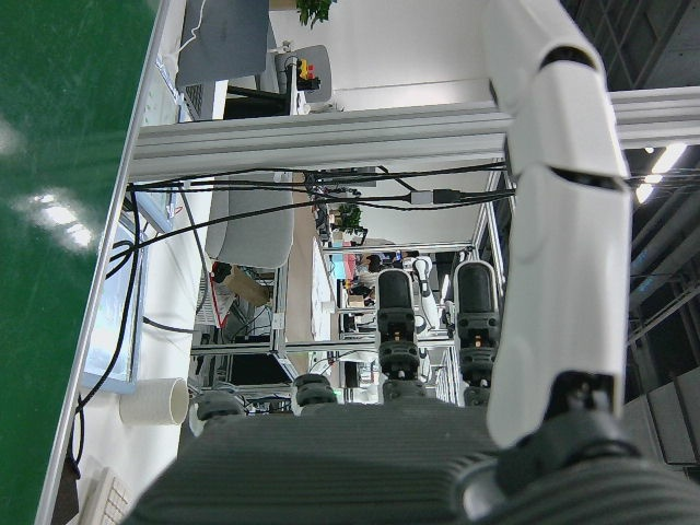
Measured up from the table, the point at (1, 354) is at 0.0 cm.
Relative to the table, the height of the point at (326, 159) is 15.1 cm.
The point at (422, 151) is 25.7 cm above the table.
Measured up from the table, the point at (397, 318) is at 19.9 cm.
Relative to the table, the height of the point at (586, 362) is 21.3 cm.
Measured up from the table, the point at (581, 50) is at 22.3 cm.
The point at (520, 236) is 20.8 cm above the table.
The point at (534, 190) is 21.0 cm above the table.
